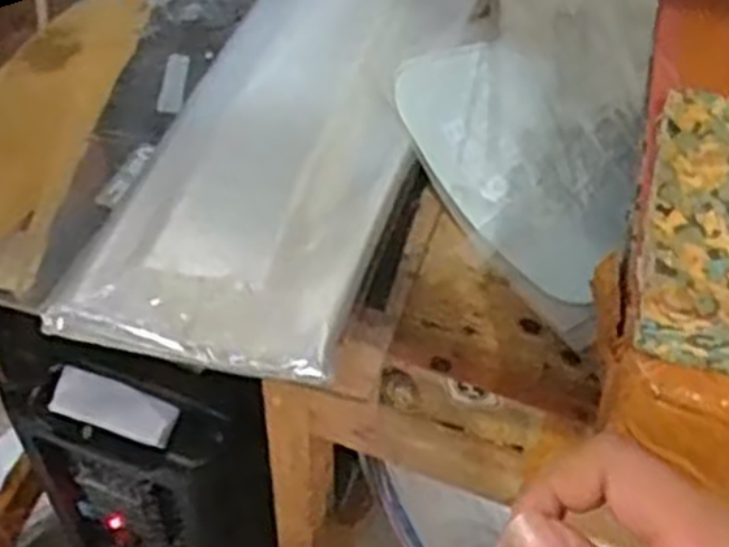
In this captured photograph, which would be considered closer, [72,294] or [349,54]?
[72,294]

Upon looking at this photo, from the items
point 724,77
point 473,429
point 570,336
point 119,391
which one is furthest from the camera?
point 119,391

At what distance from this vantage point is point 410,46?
0.667 metres

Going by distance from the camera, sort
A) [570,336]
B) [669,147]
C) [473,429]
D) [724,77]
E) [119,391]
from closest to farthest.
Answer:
[669,147]
[724,77]
[570,336]
[473,429]
[119,391]

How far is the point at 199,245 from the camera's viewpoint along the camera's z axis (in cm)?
55.2

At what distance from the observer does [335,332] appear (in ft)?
1.714

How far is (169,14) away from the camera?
72.7 centimetres

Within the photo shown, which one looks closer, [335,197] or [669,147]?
[669,147]

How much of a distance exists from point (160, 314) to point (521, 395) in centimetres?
19.8

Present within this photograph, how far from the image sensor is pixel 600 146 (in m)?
0.646

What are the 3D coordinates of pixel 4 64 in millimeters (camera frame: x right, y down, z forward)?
(-241, -141, 690)

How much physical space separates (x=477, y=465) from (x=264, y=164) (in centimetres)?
23.0

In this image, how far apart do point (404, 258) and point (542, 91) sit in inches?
7.05

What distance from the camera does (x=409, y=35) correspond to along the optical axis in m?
0.674

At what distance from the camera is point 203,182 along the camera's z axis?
1.949 ft

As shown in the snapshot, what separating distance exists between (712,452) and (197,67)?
0.447 m

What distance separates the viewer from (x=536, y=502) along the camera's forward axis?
0.935ft

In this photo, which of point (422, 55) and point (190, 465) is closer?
point (422, 55)

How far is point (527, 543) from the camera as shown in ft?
0.927

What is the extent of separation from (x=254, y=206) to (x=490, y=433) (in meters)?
0.196

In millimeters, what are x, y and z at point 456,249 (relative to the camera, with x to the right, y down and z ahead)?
(55, -14, 592)

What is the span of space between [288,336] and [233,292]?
3.8 cm

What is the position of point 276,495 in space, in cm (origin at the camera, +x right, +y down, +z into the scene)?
(-6.9, 17.5, 80.2)
